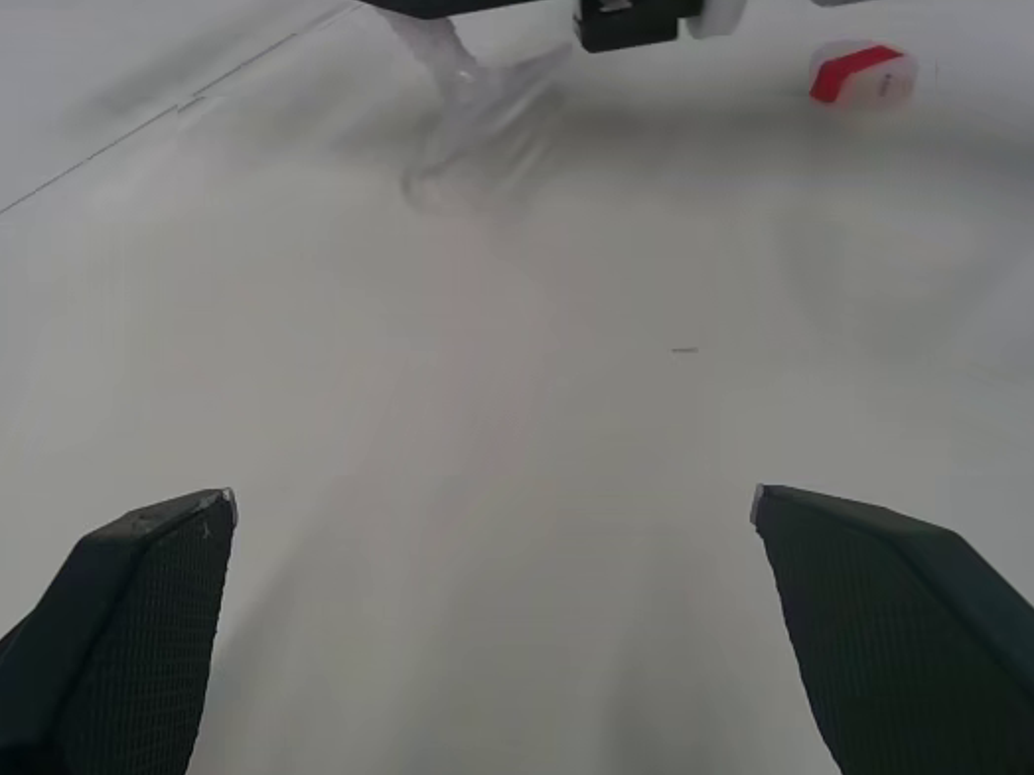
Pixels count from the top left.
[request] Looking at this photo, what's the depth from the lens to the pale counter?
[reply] roughly 15.5 centimetres
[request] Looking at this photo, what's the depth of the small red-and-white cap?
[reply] roughly 29.7 centimetres
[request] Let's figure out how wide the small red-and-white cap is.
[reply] roughly 4.1 centimetres
